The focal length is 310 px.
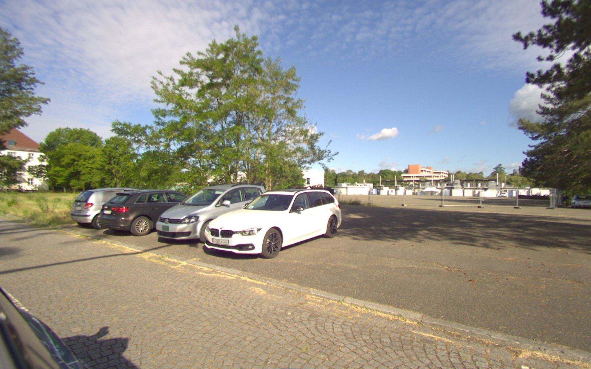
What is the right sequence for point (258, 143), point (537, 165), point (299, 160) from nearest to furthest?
point (258, 143)
point (299, 160)
point (537, 165)

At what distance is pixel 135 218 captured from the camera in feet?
32.1

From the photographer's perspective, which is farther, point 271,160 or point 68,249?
point 271,160

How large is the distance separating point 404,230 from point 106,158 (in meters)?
62.1

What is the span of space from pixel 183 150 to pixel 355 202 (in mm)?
18617

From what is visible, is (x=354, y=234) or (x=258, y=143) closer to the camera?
(x=354, y=234)

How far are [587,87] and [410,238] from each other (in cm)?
530

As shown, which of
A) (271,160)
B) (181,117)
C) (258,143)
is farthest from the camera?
(258,143)

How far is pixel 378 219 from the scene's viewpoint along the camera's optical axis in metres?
13.1

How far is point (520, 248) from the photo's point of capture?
7.33 m

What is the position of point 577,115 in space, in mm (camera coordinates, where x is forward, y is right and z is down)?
(38096, 35558, -8180)

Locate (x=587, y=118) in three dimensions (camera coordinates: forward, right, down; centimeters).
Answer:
(3420, 3300, -706)

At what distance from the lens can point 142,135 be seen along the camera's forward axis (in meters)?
15.9

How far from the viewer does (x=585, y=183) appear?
133 ft

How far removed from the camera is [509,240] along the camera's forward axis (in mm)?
8294

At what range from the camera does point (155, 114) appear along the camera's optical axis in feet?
51.5

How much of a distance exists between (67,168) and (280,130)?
67118 mm

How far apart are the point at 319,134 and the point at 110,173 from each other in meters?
57.8

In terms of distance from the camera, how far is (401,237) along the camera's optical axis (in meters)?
8.82

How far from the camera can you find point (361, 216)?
48.6ft

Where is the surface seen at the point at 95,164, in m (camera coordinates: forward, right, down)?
(67.04, -42.68, -4.11)

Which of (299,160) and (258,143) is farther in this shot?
(299,160)

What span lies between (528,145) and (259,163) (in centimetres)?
3934
